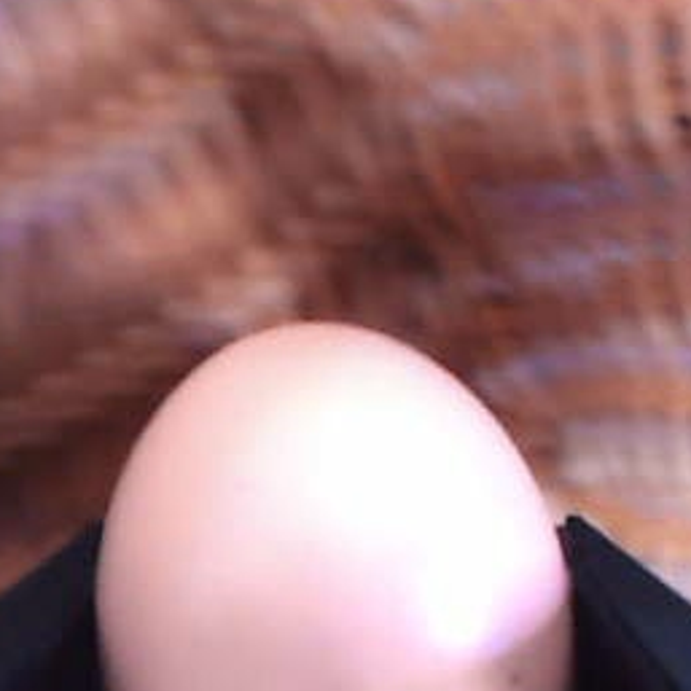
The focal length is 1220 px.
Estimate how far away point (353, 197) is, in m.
0.138
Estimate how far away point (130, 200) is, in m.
0.130
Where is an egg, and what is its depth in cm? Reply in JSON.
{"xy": [334, 590], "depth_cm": 8.6}
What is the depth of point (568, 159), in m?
0.122
